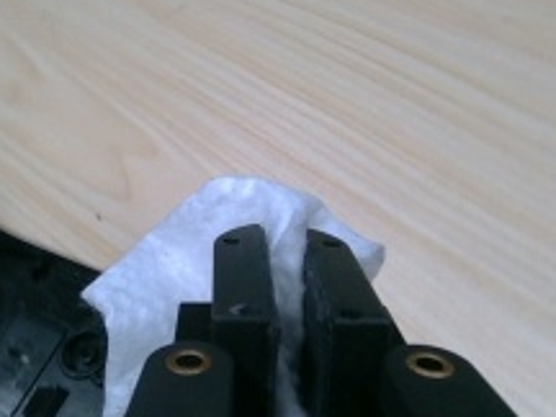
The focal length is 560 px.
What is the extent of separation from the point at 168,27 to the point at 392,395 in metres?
0.235

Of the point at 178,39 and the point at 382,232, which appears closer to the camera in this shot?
the point at 382,232

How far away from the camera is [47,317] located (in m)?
0.119

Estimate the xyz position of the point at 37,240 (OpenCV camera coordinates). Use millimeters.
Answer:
(-81, 11, 182)

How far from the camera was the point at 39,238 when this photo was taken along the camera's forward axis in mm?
182

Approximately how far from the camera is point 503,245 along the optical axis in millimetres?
183

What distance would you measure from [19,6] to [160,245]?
0.803 ft

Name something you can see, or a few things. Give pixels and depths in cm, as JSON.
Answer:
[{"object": "white wipe", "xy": [191, 258], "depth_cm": 9.0}]

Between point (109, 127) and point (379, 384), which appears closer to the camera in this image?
point (379, 384)

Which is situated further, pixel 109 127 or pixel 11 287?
pixel 109 127

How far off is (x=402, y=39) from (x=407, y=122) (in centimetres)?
5.5

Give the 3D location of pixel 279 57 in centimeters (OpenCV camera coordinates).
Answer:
(0.0, -6.5, 24.7)

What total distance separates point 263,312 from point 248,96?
0.170 metres

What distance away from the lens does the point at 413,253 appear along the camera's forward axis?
7.11 inches

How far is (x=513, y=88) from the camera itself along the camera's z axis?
0.767ft

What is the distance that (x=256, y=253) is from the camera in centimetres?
8.3

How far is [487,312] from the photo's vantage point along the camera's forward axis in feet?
0.549

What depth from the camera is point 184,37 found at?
25.9 centimetres
